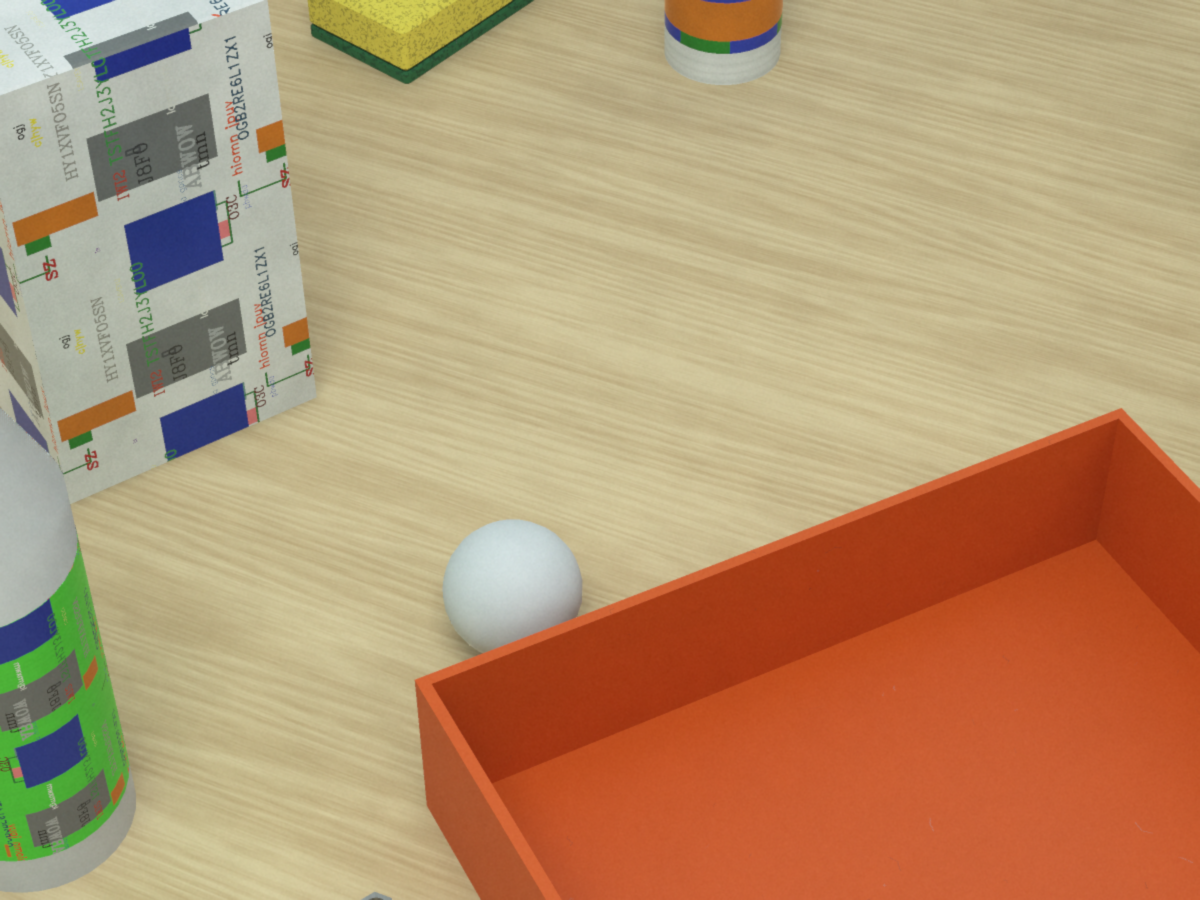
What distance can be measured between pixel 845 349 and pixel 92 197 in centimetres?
27.3

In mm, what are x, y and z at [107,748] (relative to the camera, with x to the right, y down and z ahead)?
(-139, 84, 697)

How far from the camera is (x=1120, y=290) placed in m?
0.895

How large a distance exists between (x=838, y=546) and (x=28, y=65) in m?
0.276

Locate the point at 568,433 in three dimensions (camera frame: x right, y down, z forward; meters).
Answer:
(-0.011, -0.006, 0.844)

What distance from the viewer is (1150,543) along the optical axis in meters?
0.771

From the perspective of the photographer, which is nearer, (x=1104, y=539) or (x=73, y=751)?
(x=73, y=751)

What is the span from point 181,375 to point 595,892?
0.759 ft

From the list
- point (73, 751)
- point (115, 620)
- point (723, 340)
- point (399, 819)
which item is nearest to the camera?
point (73, 751)

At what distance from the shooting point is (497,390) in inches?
33.86

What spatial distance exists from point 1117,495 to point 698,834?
177 millimetres

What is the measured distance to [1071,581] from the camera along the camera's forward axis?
0.788 m

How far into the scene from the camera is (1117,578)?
789 mm

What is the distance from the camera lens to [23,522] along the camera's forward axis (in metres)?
0.626

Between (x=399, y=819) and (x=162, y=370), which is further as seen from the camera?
(x=162, y=370)

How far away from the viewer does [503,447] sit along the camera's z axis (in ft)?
2.754

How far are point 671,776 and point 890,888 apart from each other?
0.074m

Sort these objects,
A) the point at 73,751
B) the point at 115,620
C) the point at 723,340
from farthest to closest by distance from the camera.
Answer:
the point at 723,340 > the point at 115,620 > the point at 73,751

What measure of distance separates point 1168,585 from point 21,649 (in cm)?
35.1

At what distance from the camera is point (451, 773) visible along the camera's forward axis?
0.688 metres

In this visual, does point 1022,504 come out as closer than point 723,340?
Yes

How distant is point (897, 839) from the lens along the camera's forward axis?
2.351ft

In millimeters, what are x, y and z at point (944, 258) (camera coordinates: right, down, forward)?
(126, -70, 909)
